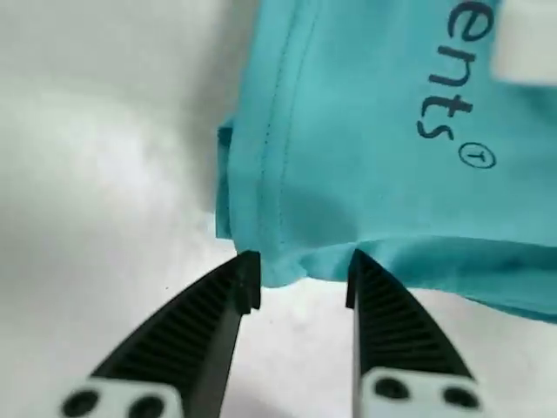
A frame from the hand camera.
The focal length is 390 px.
Input: If you measured straight from pixel (x=489, y=258) to pixel (x=466, y=207) with a ruler, what would you get?
[A] 0.03 m
[B] 0.05 m
Output: A
Input: Which is nearer to the camera, would you say: pixel (x=104, y=71) or pixel (x=306, y=404)?
[A] pixel (x=306, y=404)
[B] pixel (x=104, y=71)
Output: B
Input: Could you estimate how far pixel (x=489, y=258) is from the camera?
[A] 0.08 m
[B] 0.16 m
Output: B
